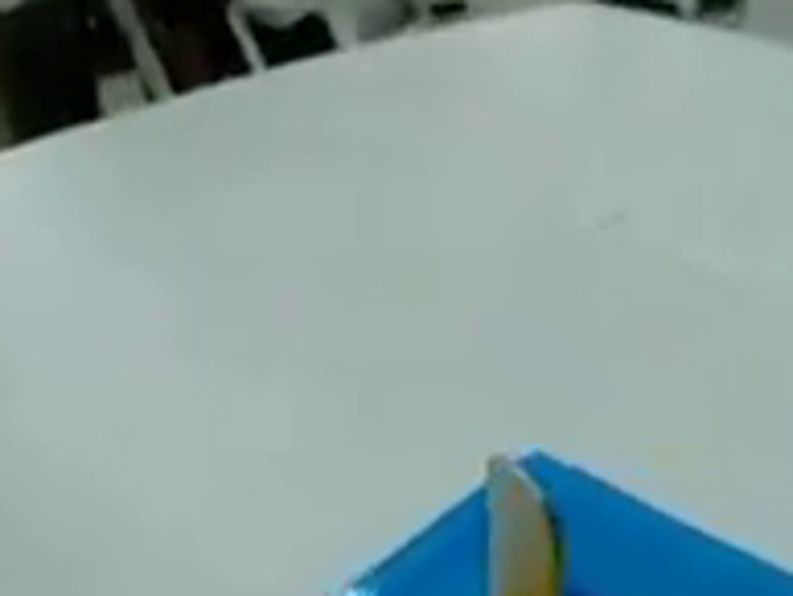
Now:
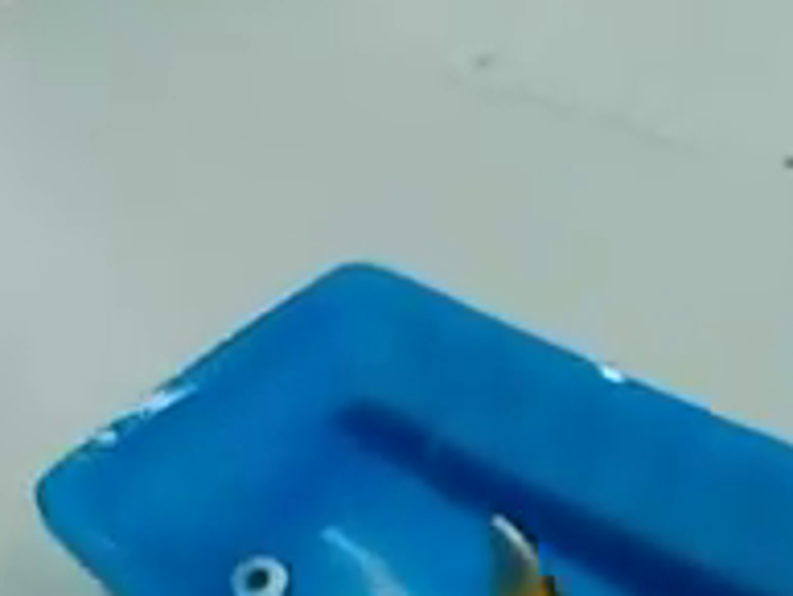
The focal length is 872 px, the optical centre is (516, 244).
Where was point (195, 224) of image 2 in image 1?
[343, 379]
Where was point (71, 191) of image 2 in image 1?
[214, 334]
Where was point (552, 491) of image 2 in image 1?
out of view
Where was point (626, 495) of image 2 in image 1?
out of view
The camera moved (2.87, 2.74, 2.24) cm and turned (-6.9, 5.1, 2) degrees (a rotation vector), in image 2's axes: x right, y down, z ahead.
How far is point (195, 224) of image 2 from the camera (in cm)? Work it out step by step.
Match in image 1: (343, 379)
Lens distortion: too large to triangulate
Estimated depth ≈ 36.6 cm
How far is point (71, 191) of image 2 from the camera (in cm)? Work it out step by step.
Match in image 1: (214, 334)
Lens distortion: too large to triangulate
Estimated depth ≈ 38.7 cm
